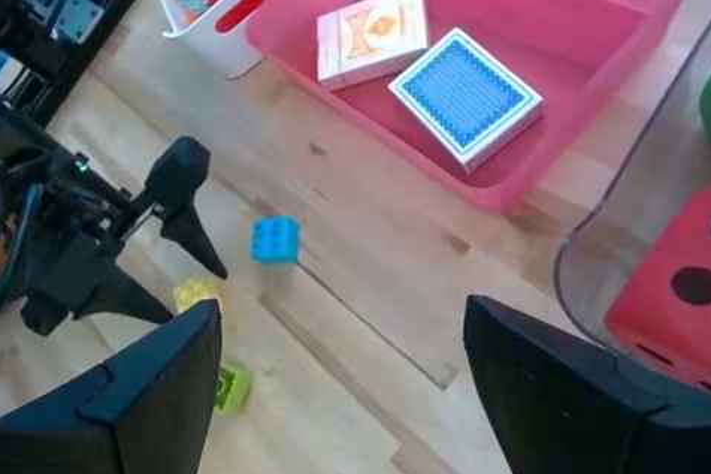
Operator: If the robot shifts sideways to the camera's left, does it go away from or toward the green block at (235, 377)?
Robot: Toward.
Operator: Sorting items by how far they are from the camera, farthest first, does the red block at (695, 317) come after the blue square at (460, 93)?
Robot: Yes.
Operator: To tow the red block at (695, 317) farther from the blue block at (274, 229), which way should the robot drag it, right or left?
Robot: Right.
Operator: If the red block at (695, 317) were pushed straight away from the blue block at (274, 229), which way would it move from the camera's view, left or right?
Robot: Right.
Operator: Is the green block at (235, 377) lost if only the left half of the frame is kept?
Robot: No.
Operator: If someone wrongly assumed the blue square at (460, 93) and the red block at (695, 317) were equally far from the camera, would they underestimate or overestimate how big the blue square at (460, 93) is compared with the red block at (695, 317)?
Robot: Underestimate.
